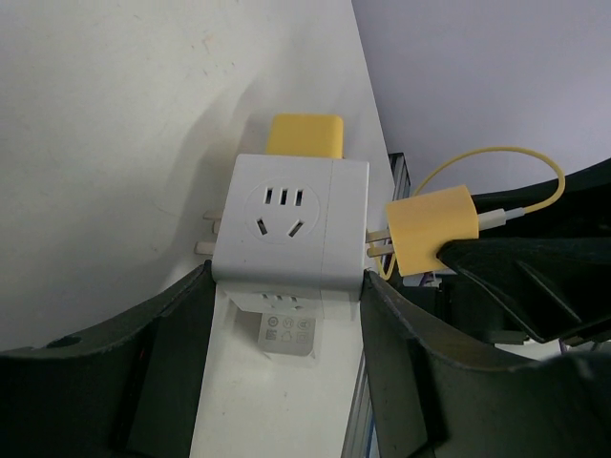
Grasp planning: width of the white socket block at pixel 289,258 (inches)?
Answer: 2 inches.
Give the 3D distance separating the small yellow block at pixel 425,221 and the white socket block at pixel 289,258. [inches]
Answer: 3 inches.
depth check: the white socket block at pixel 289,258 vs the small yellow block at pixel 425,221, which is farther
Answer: The small yellow block.
